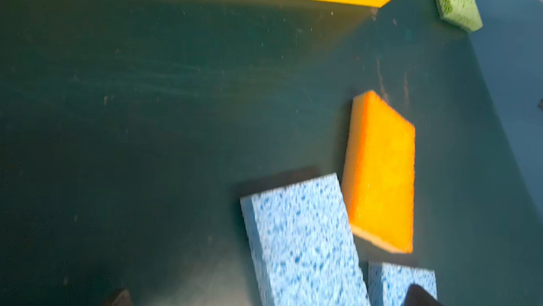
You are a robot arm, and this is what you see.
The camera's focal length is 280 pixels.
Operator: If you crop this photo a little at a time from the bottom edge, which of the orange sponge near 378,179 or the blue sponge near 304,255 gets cut off first?
Robot: The blue sponge.
Operator: If I add a logo on one half, which half keeps it off the orange sponge near 378,179, right or left?
Robot: Left.
